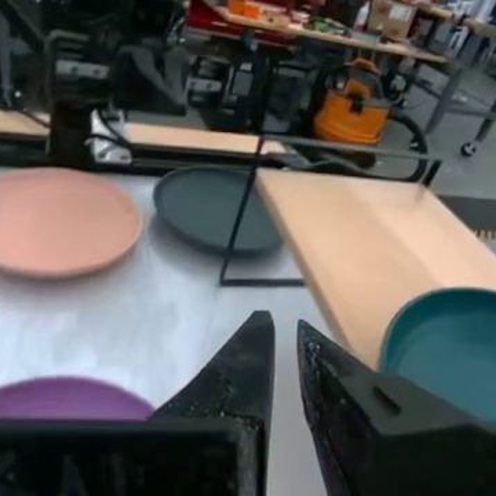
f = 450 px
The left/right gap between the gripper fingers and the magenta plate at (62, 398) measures 13.8 cm to the left.
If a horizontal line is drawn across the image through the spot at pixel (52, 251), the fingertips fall below it.
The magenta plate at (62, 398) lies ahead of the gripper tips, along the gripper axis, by 17.2 cm.
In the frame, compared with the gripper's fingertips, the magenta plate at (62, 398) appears lower.
